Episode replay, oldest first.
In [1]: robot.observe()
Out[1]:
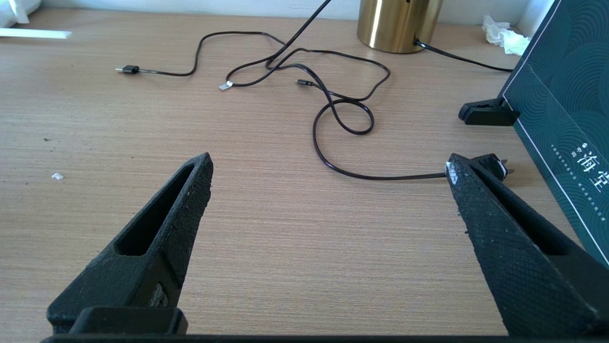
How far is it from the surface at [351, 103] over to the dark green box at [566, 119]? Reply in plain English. My estimate is 21.5 cm.
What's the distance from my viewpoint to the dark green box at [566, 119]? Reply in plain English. That's 29.0 cm.
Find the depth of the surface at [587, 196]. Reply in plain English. Around 26.4 cm.
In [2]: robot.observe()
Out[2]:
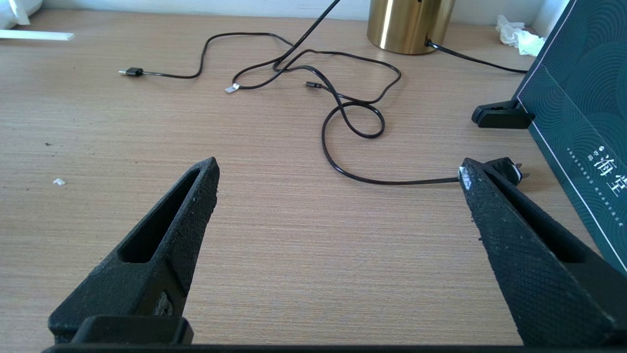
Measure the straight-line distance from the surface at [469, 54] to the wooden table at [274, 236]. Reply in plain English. 40.7 cm or so.
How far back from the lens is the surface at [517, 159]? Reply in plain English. About 33.5 cm from the camera.
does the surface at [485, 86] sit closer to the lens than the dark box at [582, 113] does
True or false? false
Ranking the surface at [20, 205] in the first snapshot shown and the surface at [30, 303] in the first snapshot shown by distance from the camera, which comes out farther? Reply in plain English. The surface at [20, 205] in the first snapshot shown is further away.
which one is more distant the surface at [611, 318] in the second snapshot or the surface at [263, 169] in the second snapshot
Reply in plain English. It's the surface at [263, 169] in the second snapshot.
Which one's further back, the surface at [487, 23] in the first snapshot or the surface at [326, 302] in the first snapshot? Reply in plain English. I'd go with the surface at [487, 23] in the first snapshot.
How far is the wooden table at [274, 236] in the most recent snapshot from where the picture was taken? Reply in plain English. Estimated at 26.5 cm.
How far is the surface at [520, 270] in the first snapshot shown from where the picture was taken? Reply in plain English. Maybe 7.7 cm.
